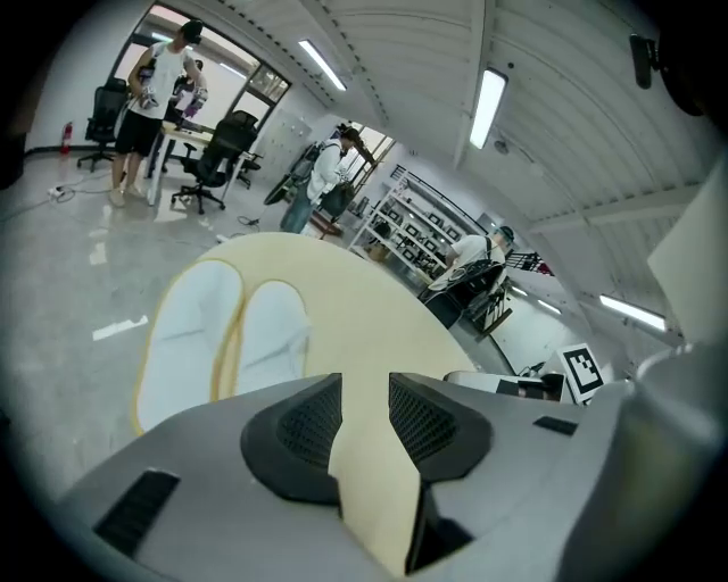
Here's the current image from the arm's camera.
I'd like the distance from the camera to the spot at pixel (516, 224).
Answer: 2.67 m
I'd like the distance from the camera to the slippers @ (222, 330).
Answer: 0.21 m
I'd like the distance from the camera to the spot at pixel (469, 151).
Answer: 2.28 m
